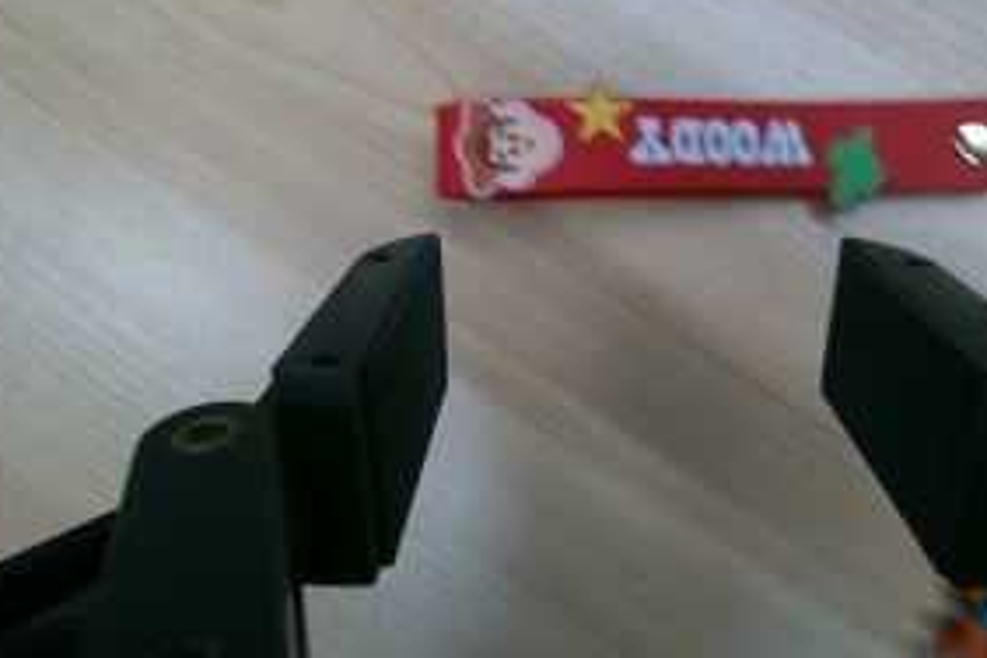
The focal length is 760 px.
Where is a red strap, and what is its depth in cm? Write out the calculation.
Position in the image: (596, 145)
Opposite edges: (740, 195), (742, 101)
Size in the image = sqrt((742 - 740)^2 + (195 - 101)^2) = 94 px
Real size: about 1.7 cm
Distance = focal length * real size / size in the image = 760 * 1.7 / 94 = 13.7 cm
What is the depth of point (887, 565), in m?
0.14
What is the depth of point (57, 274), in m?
0.15
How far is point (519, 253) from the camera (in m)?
0.14
